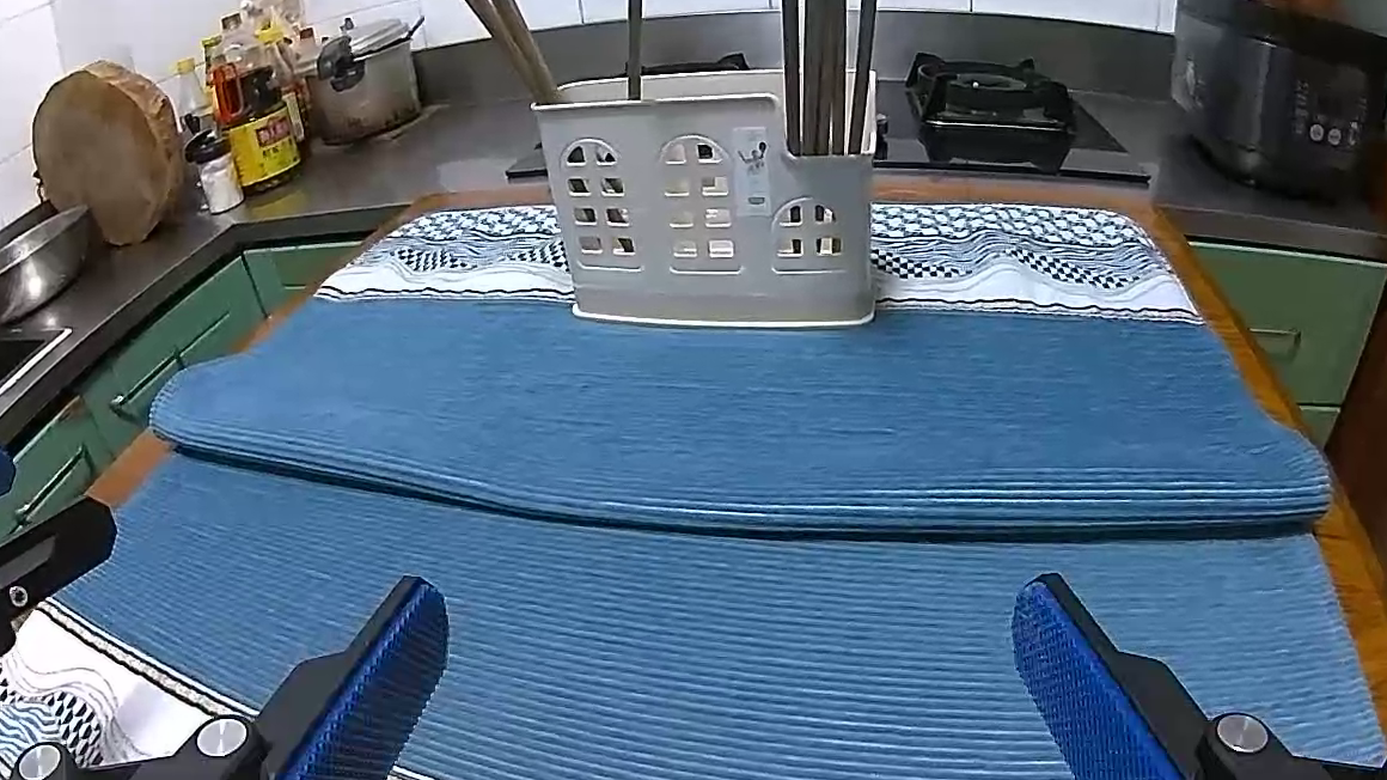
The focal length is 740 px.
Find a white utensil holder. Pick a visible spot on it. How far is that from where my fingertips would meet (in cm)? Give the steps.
Where the fingertips would meet: at (729, 584), depth ≈ 12.9 cm
White utensil holder: at (690, 217), depth ≈ 41.5 cm
Forward = object depth - fingertip depth = 41.5 - 12.9 = 28.6 cm
Right of the fingertips ≈ -2.0 cm
Down from the fingertips ≈ -13.0 cm
Total distance = sqrt(forward^2 + right^2 + down^2) = sqrt(28.6^2 + (-2.0)^2 + (-13.0)^2) = 31.5 cm
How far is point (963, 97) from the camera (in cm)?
86.2
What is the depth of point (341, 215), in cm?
83.4
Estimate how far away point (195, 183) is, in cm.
93.8
